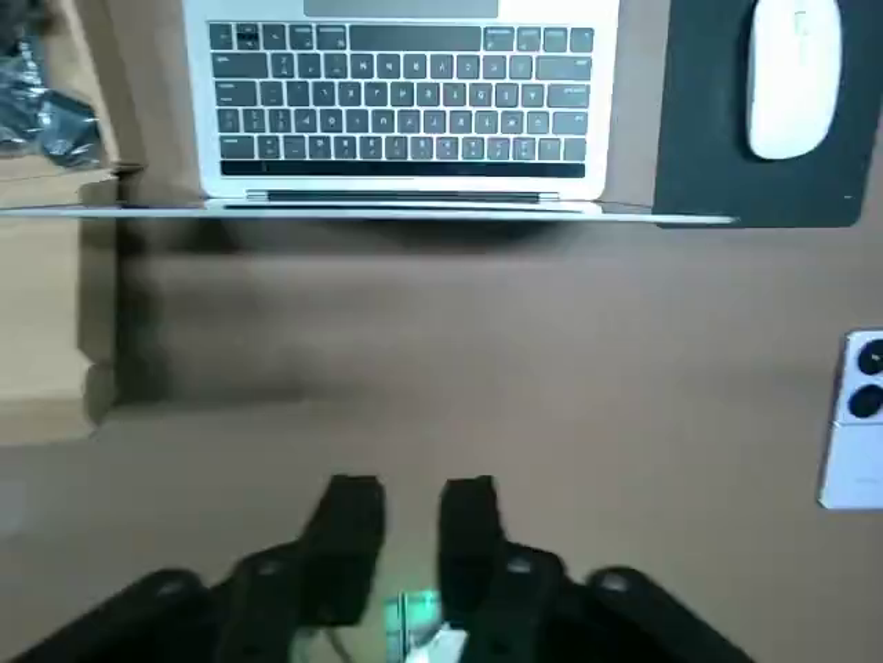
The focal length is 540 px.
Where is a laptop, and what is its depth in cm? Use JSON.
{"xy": [439, 107], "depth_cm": 39.2}
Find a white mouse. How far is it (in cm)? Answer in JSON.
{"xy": [795, 61], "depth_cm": 36.2}
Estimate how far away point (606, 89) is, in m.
0.386
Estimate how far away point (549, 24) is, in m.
0.376
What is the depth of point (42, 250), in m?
0.353
